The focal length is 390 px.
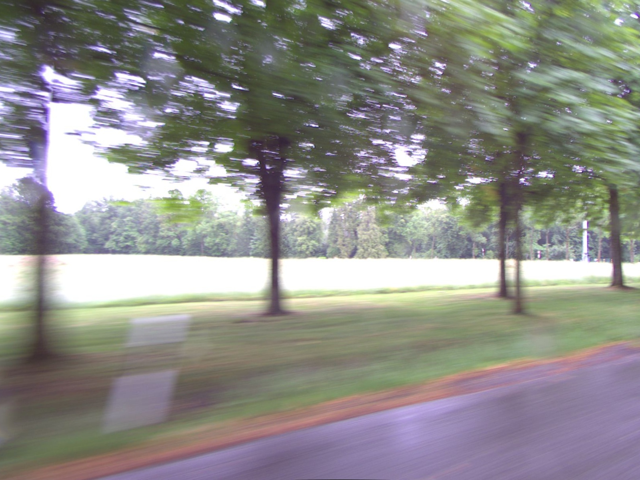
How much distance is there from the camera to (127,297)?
51.1 ft

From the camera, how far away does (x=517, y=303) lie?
398 inches

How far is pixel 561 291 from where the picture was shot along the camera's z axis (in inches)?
678

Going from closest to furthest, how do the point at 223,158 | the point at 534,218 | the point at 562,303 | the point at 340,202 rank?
1. the point at 562,303
2. the point at 223,158
3. the point at 340,202
4. the point at 534,218

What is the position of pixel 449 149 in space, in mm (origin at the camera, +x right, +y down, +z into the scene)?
(2870, -1923, 8563)

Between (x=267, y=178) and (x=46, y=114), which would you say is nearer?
(x=46, y=114)

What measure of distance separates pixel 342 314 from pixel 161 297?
845 cm

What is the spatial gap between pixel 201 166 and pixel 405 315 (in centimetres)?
916

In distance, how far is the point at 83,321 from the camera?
10.6 metres

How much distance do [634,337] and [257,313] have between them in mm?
8844

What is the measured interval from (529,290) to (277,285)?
12.4 metres

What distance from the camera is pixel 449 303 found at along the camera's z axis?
13.1 m

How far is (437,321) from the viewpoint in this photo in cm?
888

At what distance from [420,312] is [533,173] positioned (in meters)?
12.3

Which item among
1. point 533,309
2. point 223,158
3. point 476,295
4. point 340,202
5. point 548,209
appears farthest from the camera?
point 548,209

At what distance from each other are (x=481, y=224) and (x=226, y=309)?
1465 centimetres

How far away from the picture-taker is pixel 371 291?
763 inches

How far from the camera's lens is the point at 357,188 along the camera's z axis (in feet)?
52.3

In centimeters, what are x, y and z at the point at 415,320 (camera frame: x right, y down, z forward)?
(226, 182, 916)

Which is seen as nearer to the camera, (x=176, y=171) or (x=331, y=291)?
(x=176, y=171)

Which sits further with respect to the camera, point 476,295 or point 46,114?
point 476,295

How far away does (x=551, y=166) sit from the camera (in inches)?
485

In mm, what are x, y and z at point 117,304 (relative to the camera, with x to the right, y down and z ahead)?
(-7449, 2277, 14944)
